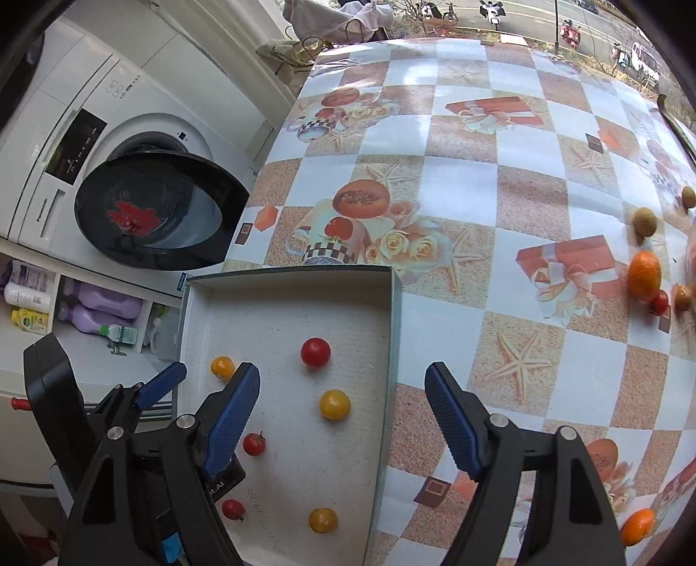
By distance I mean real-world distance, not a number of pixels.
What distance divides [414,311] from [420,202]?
3.54 inches

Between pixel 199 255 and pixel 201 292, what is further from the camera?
pixel 199 255

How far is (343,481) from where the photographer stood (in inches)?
6.79

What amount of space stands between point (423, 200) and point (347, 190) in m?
0.072

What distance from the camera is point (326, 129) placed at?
0.265 metres

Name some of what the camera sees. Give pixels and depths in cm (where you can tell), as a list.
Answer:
- tablecloth (457, 183): 19.2 cm
- cardboard tray (394, 331): 16.7 cm
- washing machine (87, 144)

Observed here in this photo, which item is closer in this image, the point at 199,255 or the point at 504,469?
the point at 504,469

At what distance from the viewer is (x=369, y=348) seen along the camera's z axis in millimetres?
191

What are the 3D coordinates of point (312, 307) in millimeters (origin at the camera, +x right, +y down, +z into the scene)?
(-23, 8, 216)

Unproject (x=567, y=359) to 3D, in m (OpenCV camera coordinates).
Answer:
(0.157, 0.044, 0.133)

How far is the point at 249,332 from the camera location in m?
0.235

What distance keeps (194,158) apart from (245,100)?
0.928 m

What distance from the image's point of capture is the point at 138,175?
354 mm

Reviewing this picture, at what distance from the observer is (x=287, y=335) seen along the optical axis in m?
0.219

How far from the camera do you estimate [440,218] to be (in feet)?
0.633

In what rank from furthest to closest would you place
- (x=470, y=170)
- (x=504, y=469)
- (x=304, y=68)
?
(x=304, y=68) → (x=470, y=170) → (x=504, y=469)

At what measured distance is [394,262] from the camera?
0.201m

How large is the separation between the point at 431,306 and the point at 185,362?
0.240 metres
